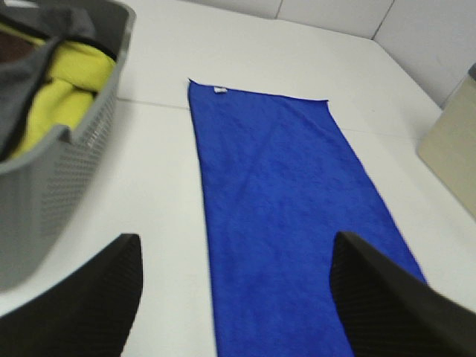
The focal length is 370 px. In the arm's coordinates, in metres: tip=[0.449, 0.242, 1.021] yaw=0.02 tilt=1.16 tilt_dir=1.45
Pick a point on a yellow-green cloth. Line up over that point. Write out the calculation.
Yellow-green cloth: pixel (60, 97)
Where the gripper would land: below the picture
Offset right in the picture ≈ -0.143 m
Offset up in the picture ≈ 0.296 m
Picture right, in the arm's axes = (cos(yaw), sin(yaw)) = (cos(0.02), sin(0.02)) = (1.000, 0.020)
Picture up, in the arm's axes = (-sin(yaw), cos(yaw)) = (-0.020, 1.000)
Move = offset right × picture right + offset up × picture up = -0.143 × (1.000, 0.020) + 0.296 × (-0.020, 1.000) = (-0.149, 0.293) m
Target = tip + move = (0.449, 0.242) + (-0.149, 0.293) = (0.300, 0.535) m
Length of the move = √((-0.149)² + 0.293²) = 0.329 m
Lined up before moving (within 0.02 m)? 0.329 ≥ 0.02, so no
